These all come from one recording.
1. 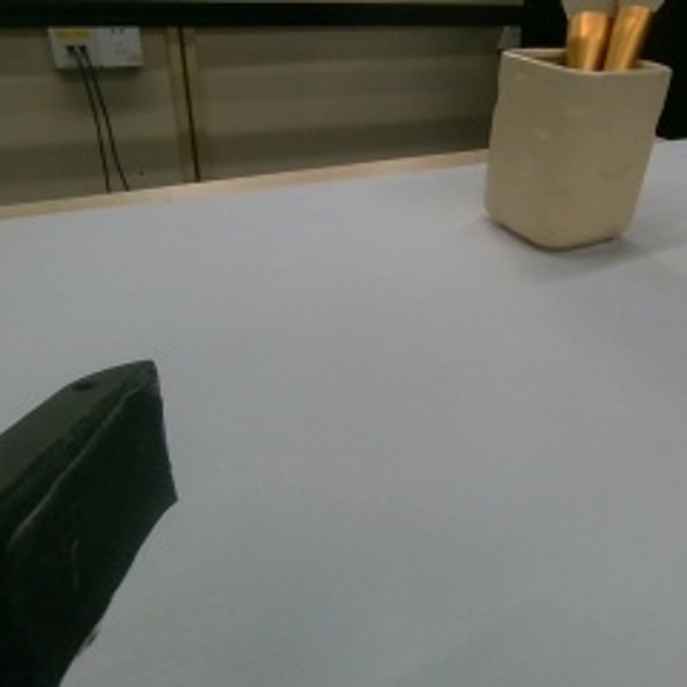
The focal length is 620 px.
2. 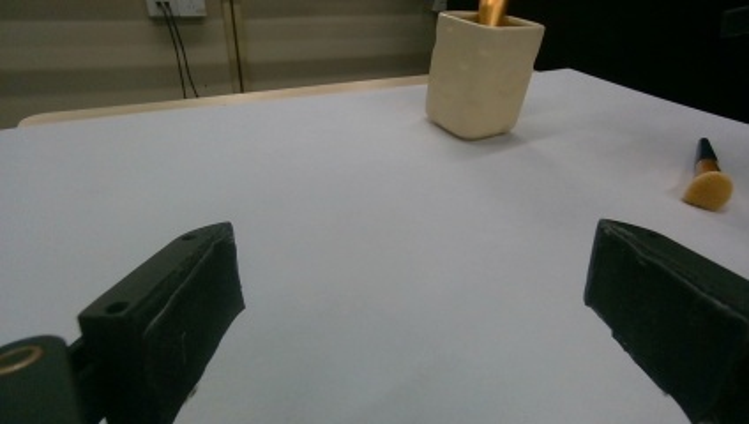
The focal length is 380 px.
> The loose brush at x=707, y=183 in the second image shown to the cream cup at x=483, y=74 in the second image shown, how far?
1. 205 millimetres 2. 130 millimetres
1
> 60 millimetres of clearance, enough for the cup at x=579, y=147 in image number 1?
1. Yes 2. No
2
